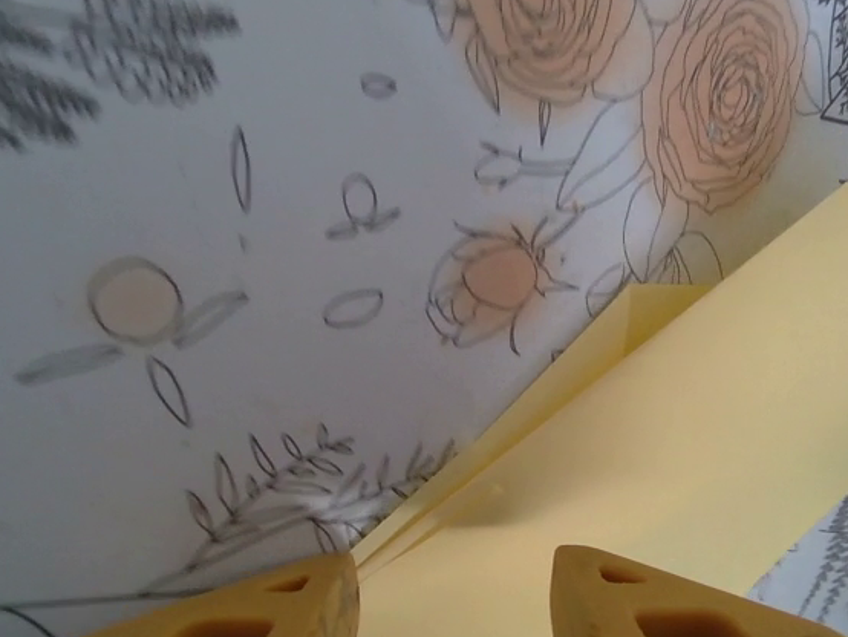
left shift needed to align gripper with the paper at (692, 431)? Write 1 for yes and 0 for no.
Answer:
0
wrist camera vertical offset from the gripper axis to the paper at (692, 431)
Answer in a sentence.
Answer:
To bring the jaws onto the paper at (692, 431) vertically in the wrist view, the gripper should travel 0.5 centimeters up.
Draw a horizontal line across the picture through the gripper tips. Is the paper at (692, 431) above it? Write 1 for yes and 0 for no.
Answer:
1.
